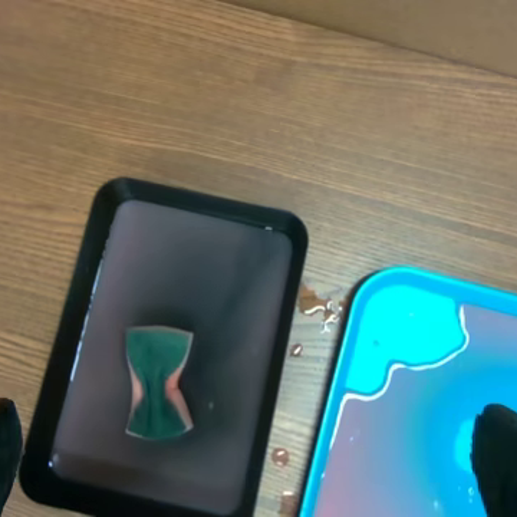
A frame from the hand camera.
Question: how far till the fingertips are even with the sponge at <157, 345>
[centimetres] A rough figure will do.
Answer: Estimated 25 cm.

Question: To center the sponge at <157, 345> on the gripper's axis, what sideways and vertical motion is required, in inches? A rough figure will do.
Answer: To center the sponge at <157, 345> on the tool axis, the gripper moves 3 in to the left and 6 in down.

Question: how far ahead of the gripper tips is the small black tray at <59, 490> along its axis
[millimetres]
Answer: The small black tray at <59, 490> is 193 mm ahead.

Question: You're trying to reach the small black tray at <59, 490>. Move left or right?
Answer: For the small black tray at <59, 490>, it's left.

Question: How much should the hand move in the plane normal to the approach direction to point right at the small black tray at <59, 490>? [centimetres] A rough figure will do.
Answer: The sideways and vertical offset from the gripper's axis to the small black tray at <59, 490> is 16 cm to the left and 27 cm down.

